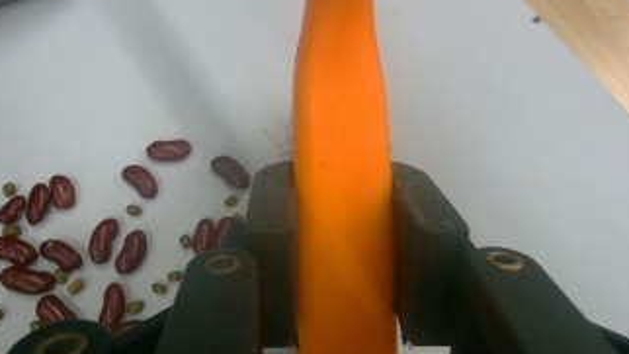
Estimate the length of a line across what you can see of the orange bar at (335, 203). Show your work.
True size ~ 1.8 cm
Endpoints: (298, 203), (389, 203)
Size in pixels = 389 - 298 = 91 px
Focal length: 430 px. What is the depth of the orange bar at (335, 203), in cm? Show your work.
Depth = focal length * true size / size in pixels = 430 * 1.8 / 91 = 8.5 cm
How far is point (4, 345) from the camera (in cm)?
14.2
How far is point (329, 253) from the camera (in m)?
0.083
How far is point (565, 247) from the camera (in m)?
0.196
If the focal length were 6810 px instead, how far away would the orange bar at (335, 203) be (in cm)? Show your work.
Depth = focal length * true size / size in pixels = 6810 * 1.8 / 91 = 134.7 cm
